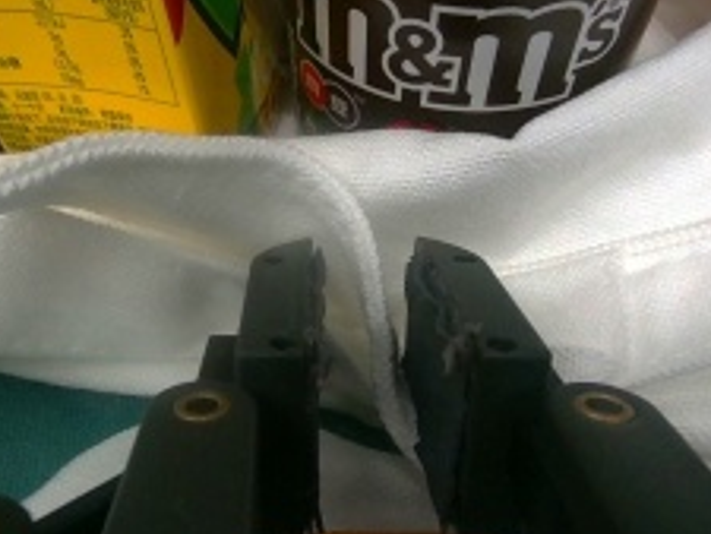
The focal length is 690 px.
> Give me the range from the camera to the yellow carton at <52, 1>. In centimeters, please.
Depth: 9.4 cm.
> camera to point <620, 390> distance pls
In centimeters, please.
The depth is 7.4 cm.
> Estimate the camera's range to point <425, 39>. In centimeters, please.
That's 10.3 cm.
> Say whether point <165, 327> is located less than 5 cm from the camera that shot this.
no
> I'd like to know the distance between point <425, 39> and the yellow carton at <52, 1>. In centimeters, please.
approx 5.4 cm
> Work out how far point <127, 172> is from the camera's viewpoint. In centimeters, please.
The camera is 8.3 cm from point <127, 172>.
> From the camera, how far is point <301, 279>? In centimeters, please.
The camera is 8.4 cm from point <301, 279>.
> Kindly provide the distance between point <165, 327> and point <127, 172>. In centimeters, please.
Looks like 2.5 cm.
